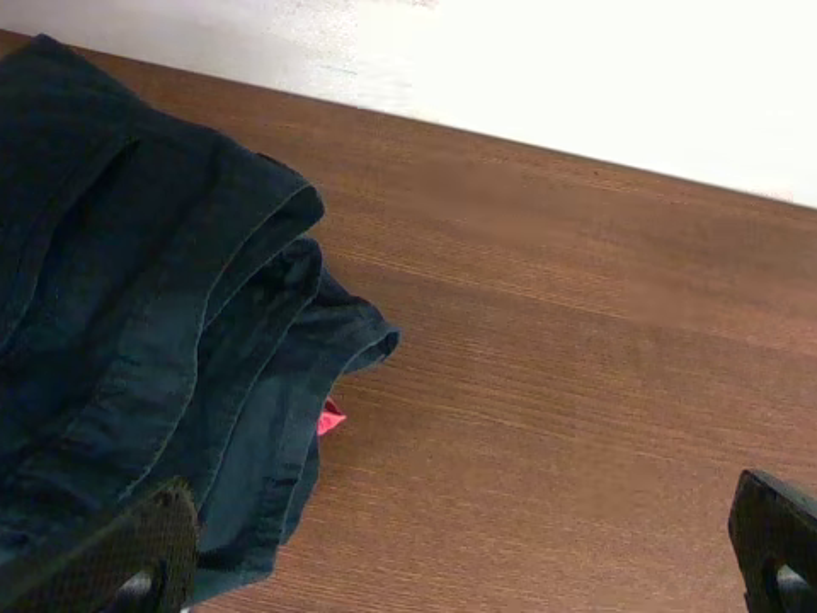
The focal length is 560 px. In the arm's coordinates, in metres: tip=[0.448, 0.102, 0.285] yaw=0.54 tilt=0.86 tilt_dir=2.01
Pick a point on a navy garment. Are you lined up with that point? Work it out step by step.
Navy garment: at (147, 331)
Spot straight below the gripper: (412, 531)
Offset right in the picture ≈ -0.120 m
Offset up in the picture ≈ 0.073 m
Picture right, in the arm's axes = (cos(yaw), sin(yaw)) = (cos(0.54), sin(0.54)) = (0.858, 0.514)
Picture up, in the arm's axes = (-sin(yaw), cos(yaw)) = (-0.514, 0.858)
Move = offset right × picture right + offset up × picture up = -0.120 × (0.858, 0.514) + 0.073 × (-0.514, 0.858) = (-0.140, 0.001) m
Target = tip + move = (0.448, 0.102) + (-0.140, 0.001) = (0.308, 0.103) m
Distance to move = √((-0.140)² + 0.001²) = 0.140 m
Lined up (within 0.02 m)? 0.140 ≥ 0.02, so no
